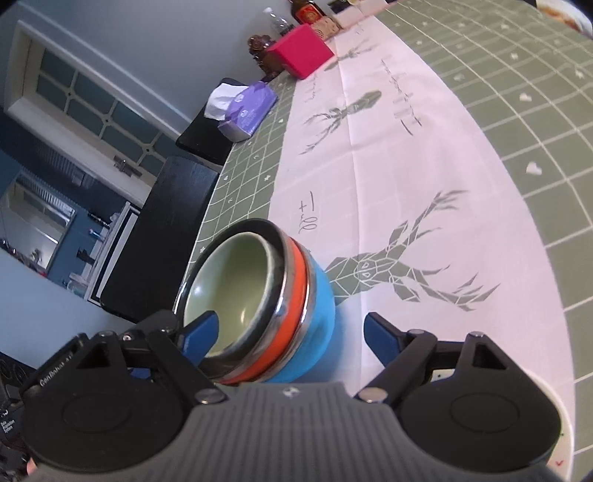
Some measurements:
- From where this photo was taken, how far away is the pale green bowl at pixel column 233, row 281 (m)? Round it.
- It's 0.20 m away.
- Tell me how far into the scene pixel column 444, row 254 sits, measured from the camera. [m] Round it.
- About 0.19 m from the camera.
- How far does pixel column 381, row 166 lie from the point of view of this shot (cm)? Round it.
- Approximately 29 cm.
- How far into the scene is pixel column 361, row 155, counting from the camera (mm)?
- 319 mm from the camera.
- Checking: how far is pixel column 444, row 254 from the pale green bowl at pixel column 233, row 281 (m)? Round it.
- They're about 0.16 m apart.
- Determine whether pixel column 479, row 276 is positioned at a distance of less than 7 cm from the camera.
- No
